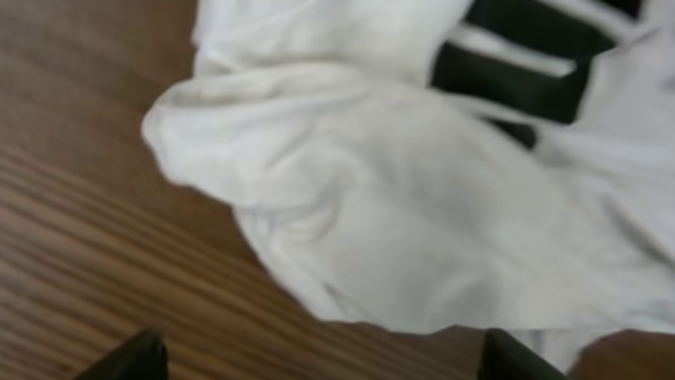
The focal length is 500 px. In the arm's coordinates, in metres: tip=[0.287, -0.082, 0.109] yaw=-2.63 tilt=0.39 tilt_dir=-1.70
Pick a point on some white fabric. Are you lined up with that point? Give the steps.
White fabric: at (426, 230)
Spot straight below the gripper: (258, 218)
Gap right in the picture ≈ 0.079 m
Gap up in the picture ≈ -0.009 m
Picture right, in the arm's axes = (cos(yaw), sin(yaw)) = (cos(-2.63), sin(-2.63)) = (-0.872, -0.490)
Picture up, in the arm's axes = (-sin(yaw), cos(yaw)) = (0.490, -0.872)
Move = gap right × picture right + gap up × picture up = 0.079 × (-0.872, -0.490) + (-0.009) × (0.490, -0.872) = (-0.073, -0.031) m
Target = tip + move = (0.287, -0.082) + (-0.073, -0.031) = (0.214, -0.113) m
Distance to move = √((-0.073)² + (-0.031)²) = 0.079 m
Lined up (within 0.02 m)? 0.079 ≥ 0.02, so no
